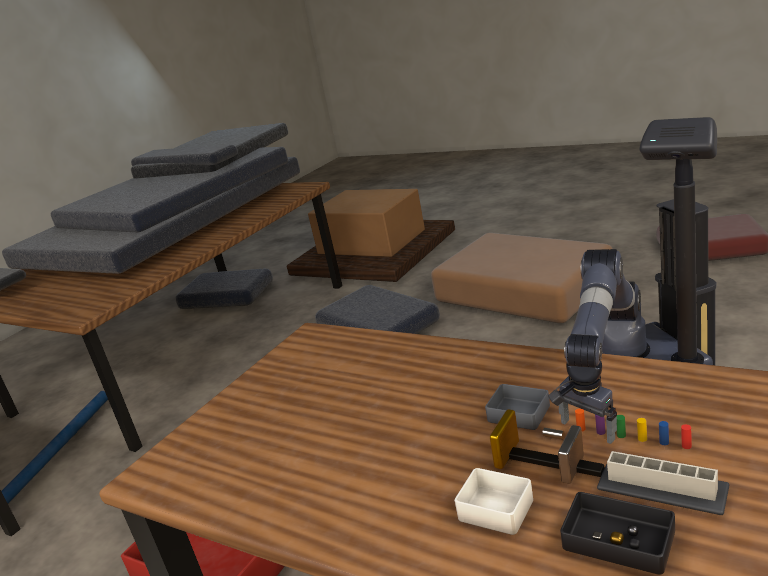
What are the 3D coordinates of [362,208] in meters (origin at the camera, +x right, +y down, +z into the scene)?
(-0.162, -0.599, 5.286)

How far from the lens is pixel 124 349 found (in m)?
4.86

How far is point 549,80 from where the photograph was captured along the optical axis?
7.24 m

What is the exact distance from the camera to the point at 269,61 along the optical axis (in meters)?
7.84

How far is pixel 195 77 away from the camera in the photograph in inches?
273.44

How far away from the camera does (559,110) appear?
7329 millimetres

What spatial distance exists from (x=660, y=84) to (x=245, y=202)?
14.528ft

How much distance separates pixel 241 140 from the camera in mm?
4775

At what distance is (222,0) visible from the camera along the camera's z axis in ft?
23.59

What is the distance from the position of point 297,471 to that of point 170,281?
2133 millimetres

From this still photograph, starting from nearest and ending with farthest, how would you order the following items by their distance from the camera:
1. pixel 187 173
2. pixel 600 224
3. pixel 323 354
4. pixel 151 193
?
pixel 323 354 → pixel 151 193 → pixel 187 173 → pixel 600 224

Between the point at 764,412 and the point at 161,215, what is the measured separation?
3.21 metres

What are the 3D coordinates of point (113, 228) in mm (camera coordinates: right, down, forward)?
(-1527, -336, 3961)

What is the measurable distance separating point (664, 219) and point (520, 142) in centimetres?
583.3

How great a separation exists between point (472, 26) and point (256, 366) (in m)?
5.98

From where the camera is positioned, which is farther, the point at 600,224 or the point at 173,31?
the point at 173,31

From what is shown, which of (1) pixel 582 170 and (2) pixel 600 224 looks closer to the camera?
(2) pixel 600 224

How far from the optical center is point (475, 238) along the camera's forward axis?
5497 mm

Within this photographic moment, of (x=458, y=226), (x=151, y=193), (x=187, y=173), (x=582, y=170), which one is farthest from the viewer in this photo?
(x=582, y=170)

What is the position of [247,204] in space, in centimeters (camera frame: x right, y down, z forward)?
(-91.5, -56.0, 470.2)

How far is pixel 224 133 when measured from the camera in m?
5.18

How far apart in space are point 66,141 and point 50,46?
751mm
